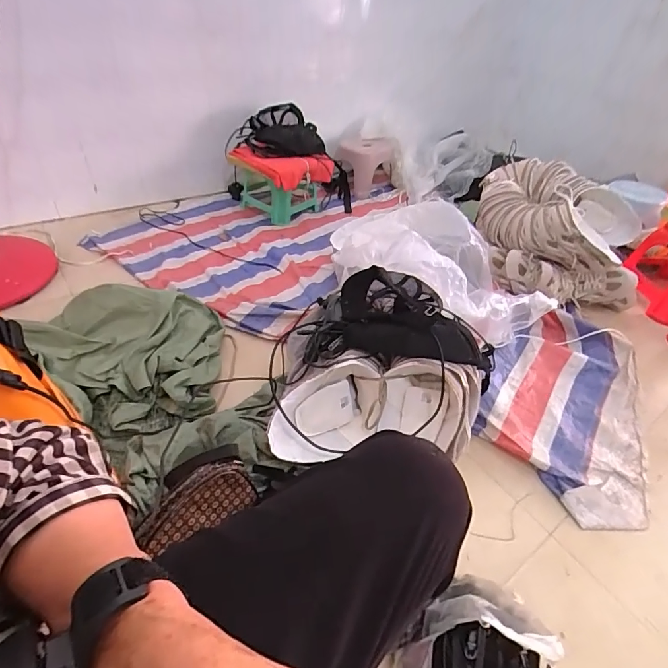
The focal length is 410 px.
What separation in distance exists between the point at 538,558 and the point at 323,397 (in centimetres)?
51.2

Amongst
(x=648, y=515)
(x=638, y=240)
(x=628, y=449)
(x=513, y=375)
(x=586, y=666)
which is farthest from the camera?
(x=638, y=240)

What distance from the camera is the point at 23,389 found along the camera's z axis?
0.44m

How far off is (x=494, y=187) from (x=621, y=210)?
0.40 meters

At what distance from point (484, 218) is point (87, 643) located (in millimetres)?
1541

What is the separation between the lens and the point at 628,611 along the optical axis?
28.09 inches

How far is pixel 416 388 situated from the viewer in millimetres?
883

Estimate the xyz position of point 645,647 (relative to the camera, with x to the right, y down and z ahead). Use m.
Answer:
(0.515, 0.519, 0.672)

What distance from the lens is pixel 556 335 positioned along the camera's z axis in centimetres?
132.5

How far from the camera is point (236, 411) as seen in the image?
36.28 inches

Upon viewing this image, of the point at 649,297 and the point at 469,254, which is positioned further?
the point at 649,297

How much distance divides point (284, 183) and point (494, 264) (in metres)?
0.92

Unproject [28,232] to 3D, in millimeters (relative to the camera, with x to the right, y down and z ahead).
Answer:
(-1172, -392, 1557)

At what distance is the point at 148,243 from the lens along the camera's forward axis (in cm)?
151.8

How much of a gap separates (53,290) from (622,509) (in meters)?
1.64

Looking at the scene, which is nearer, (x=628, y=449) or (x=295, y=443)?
(x=295, y=443)

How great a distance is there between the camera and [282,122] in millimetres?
1735

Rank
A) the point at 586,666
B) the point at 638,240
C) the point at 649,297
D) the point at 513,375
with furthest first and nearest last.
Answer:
the point at 638,240
the point at 649,297
the point at 513,375
the point at 586,666

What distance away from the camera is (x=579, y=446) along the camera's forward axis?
3.149 feet

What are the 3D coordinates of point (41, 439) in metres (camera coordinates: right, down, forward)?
(-0.211, 0.076, 0.292)

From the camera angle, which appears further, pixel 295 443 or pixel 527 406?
pixel 527 406

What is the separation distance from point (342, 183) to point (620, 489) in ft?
5.70

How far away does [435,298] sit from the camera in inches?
33.95
